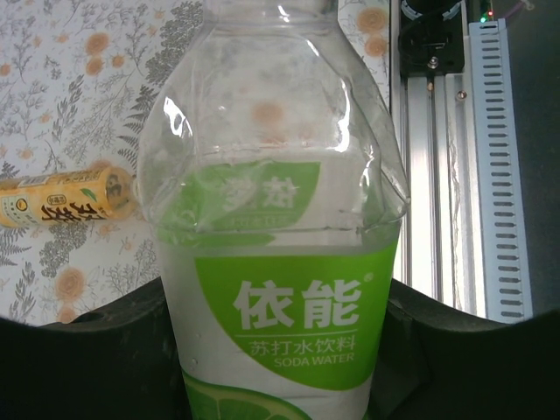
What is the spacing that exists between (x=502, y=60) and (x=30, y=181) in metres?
0.571

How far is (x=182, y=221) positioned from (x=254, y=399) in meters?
0.044

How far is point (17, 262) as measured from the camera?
446mm

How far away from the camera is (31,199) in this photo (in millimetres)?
392

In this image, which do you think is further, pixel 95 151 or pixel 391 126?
pixel 95 151

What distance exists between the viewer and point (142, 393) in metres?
0.069

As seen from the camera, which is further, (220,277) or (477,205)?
(477,205)

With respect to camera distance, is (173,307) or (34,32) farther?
(34,32)

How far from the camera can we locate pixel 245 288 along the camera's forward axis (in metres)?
0.067

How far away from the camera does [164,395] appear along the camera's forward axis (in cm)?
7.9

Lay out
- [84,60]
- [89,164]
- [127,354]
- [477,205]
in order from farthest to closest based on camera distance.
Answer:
[84,60] > [89,164] > [477,205] > [127,354]

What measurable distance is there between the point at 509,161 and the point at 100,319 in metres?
0.415

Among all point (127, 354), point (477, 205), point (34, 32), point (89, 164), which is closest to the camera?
point (127, 354)

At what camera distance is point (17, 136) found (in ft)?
1.643

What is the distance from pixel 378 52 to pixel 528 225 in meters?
0.260

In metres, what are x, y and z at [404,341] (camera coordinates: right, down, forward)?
(0.027, 0.028, 0.072)

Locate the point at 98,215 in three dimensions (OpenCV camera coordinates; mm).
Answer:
(-206, 6, 394)

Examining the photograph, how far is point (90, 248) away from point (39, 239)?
80 millimetres

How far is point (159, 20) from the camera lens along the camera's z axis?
1.659ft

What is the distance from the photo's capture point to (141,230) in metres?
0.424

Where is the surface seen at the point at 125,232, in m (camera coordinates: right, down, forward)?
(-0.189, 0.027, 0.427)

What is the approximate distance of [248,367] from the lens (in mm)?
75
